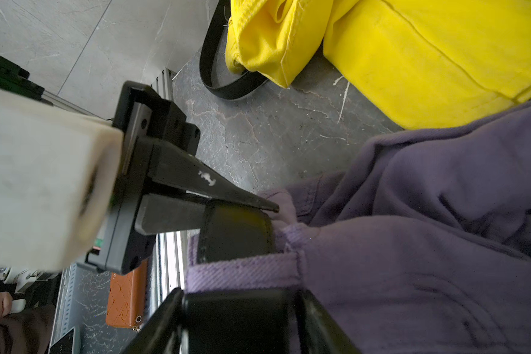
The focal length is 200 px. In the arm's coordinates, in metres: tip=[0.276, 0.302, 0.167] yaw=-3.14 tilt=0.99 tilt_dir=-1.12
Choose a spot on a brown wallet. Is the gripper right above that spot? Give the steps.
Brown wallet: pixel (125, 307)
Where the gripper would land: (244, 297)
Error right in the picture ≈ -0.342 m
Error up in the picture ≈ -0.048 m
Picture right, in the arm's axes = (cos(yaw), sin(yaw)) = (cos(-3.14), sin(-3.14)) = (-1.000, -0.002)
Picture up, in the arm's axes = (-sin(yaw), cos(yaw)) = (0.002, -1.000)
Move = error right × picture right + error up × picture up = -0.342 × (-1.000, -0.002) + (-0.048) × (0.002, -1.000) = (0.342, 0.049) m
New position = tip + move = (0.276, 0.302) + (0.342, 0.049) = (0.618, 0.351) m
Length of the move = √(0.342² + 0.049²) = 0.345 m
Lined up (within 0.02 m)? 0.345 ≥ 0.02, so no
